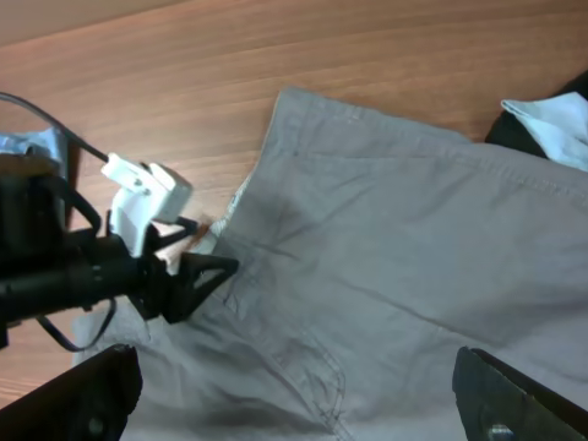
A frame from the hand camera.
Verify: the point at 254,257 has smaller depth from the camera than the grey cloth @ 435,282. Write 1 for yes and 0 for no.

0

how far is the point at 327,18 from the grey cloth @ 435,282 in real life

328mm

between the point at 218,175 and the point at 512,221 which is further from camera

the point at 218,175

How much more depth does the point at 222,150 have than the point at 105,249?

153mm

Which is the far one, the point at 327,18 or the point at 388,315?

the point at 327,18

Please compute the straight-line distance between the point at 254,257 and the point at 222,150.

138mm

